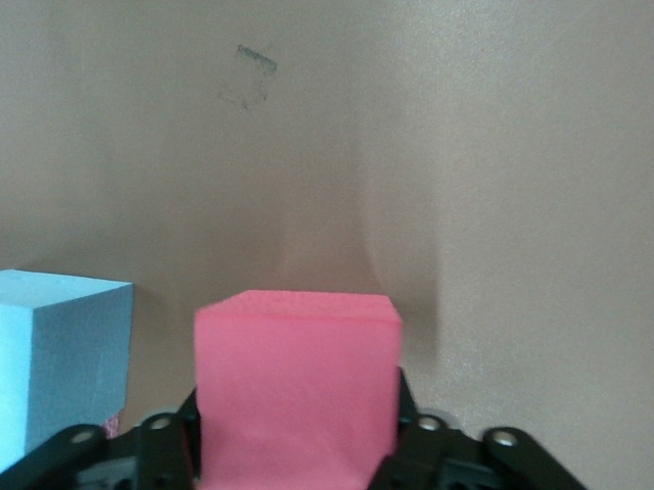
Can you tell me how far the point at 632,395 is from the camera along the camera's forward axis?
0.160 meters

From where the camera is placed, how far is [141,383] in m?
0.183

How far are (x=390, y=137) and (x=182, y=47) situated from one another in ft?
0.332

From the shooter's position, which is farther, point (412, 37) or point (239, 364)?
point (412, 37)

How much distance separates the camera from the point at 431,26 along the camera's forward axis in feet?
0.536

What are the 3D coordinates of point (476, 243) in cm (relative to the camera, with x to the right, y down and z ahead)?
(6.1, -0.2, 16.5)

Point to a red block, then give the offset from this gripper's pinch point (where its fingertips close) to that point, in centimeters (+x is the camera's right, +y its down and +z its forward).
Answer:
(296,379), offset (0.1, -2.6, -5.3)

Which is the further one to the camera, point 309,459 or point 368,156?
point 368,156

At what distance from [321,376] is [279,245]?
76 mm

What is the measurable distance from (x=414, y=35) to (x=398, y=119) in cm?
3.6

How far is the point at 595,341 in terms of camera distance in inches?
6.32

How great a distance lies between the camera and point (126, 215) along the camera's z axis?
180 mm

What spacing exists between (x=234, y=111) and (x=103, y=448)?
0.134 metres

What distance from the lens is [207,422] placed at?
11.5 cm

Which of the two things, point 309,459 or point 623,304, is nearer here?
point 309,459

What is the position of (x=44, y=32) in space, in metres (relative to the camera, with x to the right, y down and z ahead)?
(-0.132, -0.100, 0.181)

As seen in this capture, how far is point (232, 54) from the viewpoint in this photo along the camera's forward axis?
17.3 centimetres

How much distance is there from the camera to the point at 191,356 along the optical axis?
7.07 inches

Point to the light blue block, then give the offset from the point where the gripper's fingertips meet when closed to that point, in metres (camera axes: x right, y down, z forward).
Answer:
[61,357], offset (-0.084, -0.024, -0.027)
